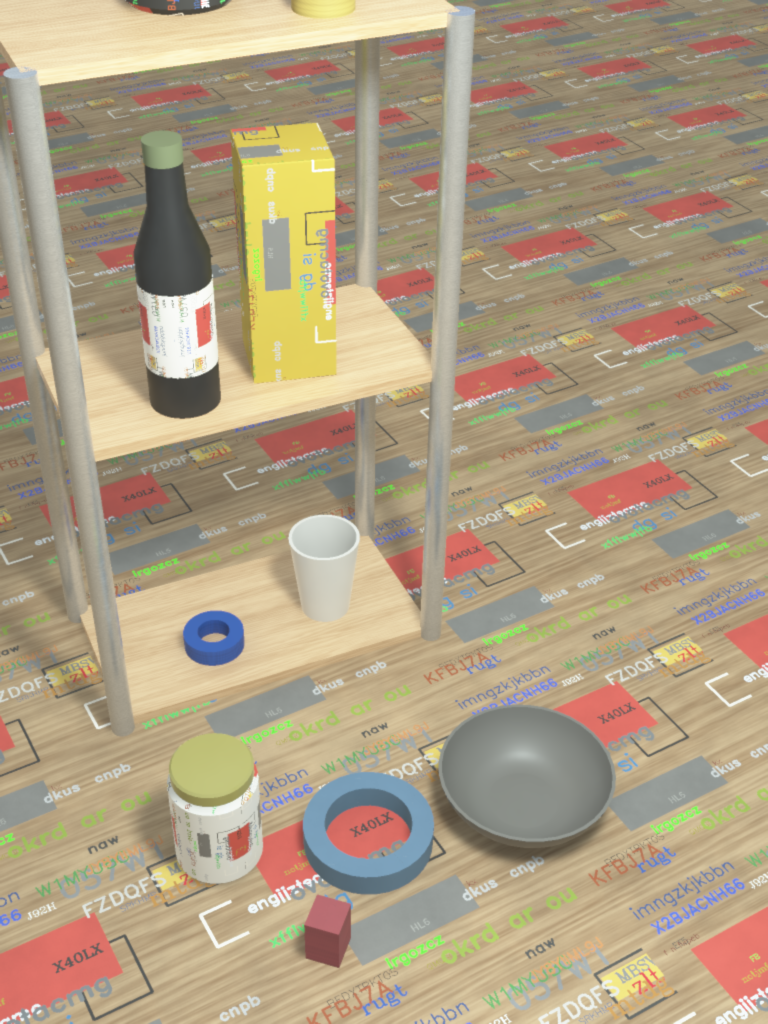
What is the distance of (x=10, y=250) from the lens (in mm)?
1127

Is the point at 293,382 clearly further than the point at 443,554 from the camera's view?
No

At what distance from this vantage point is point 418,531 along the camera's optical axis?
151.6 centimetres

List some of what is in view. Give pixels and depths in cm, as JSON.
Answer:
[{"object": "bottle", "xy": [175, 289], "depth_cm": 104.7}]

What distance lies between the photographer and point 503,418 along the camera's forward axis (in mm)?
1693

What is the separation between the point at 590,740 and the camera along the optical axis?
4.017 feet

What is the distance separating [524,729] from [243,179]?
1.829 ft

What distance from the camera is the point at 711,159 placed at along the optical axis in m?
2.308

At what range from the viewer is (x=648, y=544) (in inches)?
59.21

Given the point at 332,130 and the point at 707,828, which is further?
the point at 332,130

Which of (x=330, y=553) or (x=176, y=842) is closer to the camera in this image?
(x=176, y=842)

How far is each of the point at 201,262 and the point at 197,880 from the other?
51.6 cm

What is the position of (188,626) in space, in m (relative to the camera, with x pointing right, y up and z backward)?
(-0.195, -0.114, -1.349)

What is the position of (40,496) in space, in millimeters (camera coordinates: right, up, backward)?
(-396, 18, -1557)

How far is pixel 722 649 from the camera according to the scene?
1.375m

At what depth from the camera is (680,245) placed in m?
2.061

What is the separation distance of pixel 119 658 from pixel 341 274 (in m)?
0.917

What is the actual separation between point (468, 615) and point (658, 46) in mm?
1751
